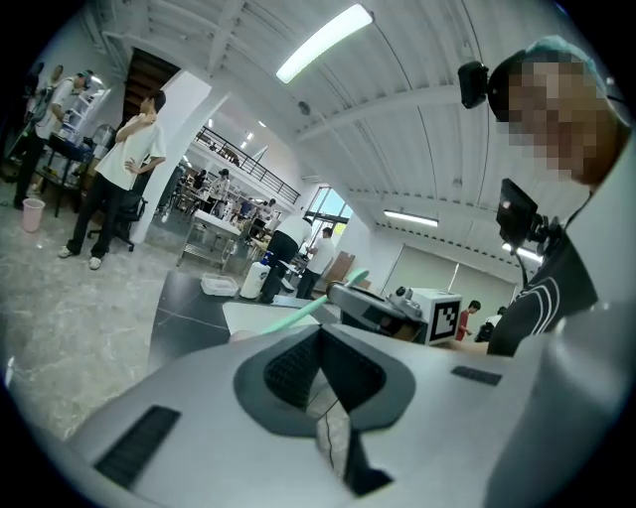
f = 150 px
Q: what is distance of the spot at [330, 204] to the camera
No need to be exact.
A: 528 cm or so.
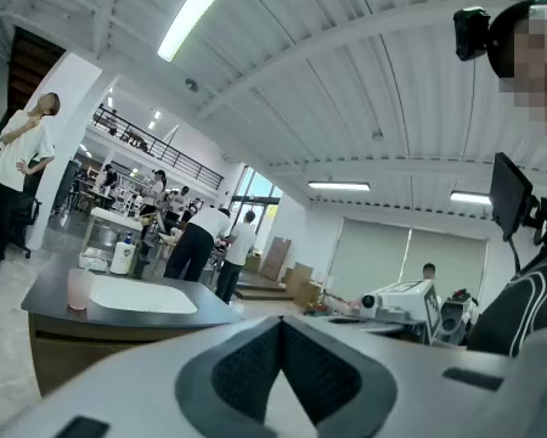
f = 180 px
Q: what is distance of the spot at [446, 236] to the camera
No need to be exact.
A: 274 cm or so.
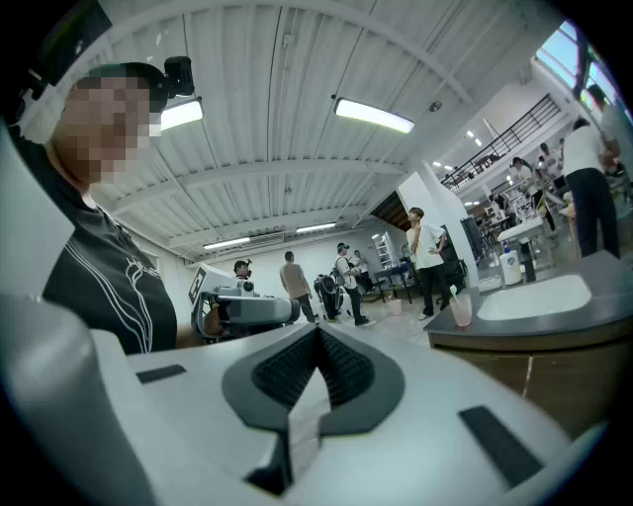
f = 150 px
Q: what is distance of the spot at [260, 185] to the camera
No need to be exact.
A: 228 cm or so.
